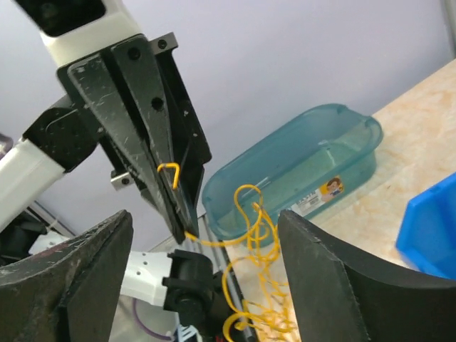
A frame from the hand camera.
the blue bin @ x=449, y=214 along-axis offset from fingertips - 0.117 m
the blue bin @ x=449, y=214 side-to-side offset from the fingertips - 0.284 m right
